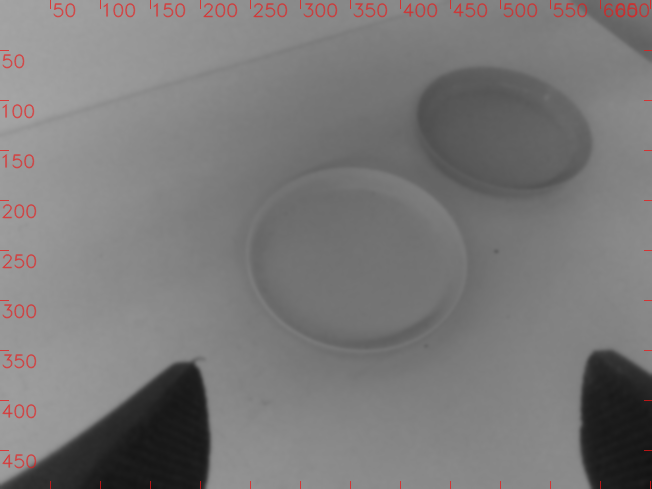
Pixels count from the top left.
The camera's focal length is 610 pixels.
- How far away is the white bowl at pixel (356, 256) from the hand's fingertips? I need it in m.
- 0.419m.
